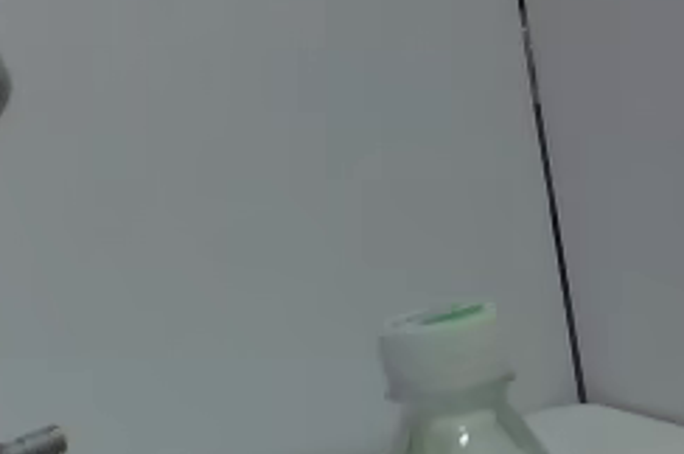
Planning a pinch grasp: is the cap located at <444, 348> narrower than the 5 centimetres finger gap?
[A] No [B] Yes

[B] Yes

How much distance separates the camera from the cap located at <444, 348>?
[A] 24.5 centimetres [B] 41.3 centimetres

[B] 41.3 centimetres

